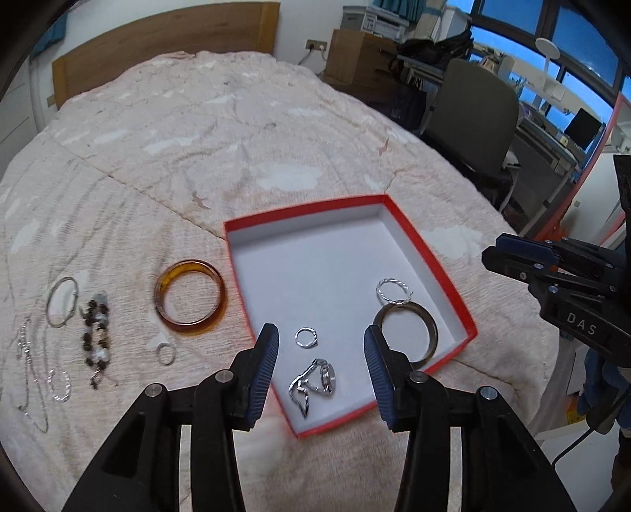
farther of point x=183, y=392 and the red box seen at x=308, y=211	the red box seen at x=308, y=211
